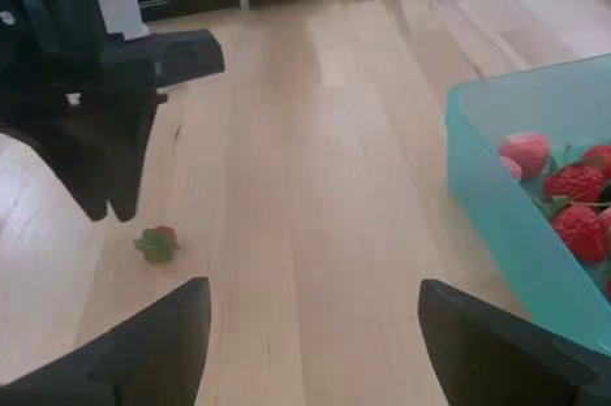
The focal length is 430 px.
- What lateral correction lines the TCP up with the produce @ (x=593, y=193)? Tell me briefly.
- About 18.0 centimeters right.
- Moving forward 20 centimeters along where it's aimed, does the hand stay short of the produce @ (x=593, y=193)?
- nope
